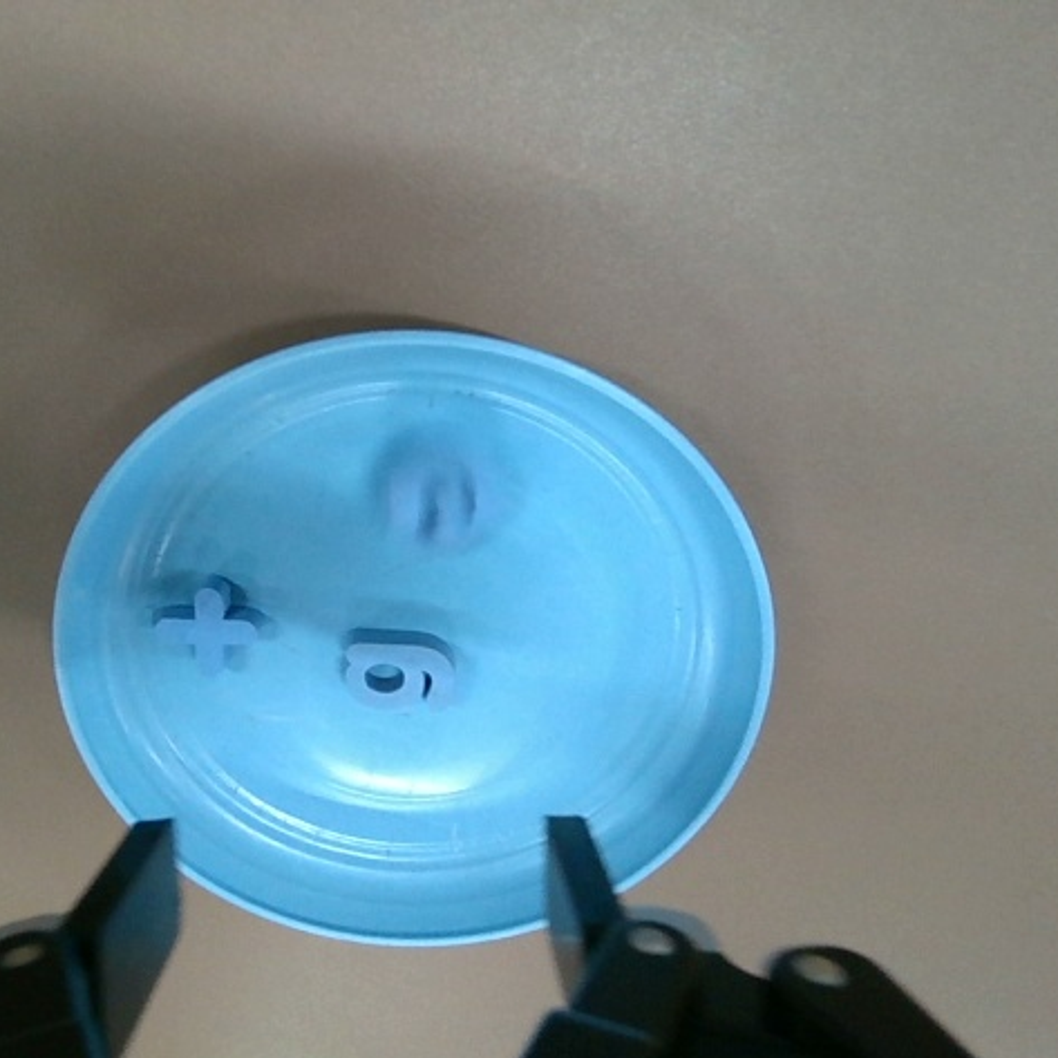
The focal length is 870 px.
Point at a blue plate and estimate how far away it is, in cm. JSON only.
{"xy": [408, 593], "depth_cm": 25.3}
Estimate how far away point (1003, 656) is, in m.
0.261
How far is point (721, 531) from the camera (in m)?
0.225
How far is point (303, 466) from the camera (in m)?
0.235
